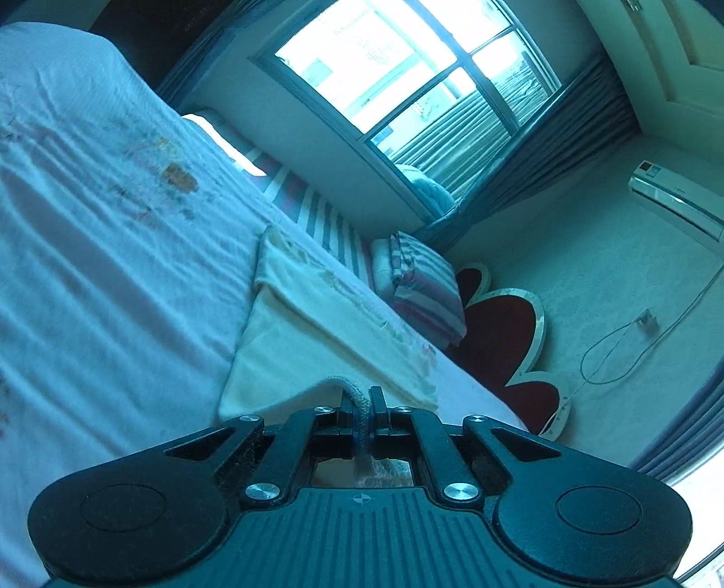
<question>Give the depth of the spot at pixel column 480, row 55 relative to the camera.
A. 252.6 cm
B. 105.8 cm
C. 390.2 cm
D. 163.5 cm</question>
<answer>D</answer>
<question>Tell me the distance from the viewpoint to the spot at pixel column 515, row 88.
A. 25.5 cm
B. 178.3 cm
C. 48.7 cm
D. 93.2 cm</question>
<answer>B</answer>
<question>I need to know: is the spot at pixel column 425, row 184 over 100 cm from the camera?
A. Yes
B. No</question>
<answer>A</answer>
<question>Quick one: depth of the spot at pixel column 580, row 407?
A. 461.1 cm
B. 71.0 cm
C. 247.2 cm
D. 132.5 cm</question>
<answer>D</answer>
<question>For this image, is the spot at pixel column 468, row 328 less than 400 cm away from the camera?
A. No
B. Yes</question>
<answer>B</answer>
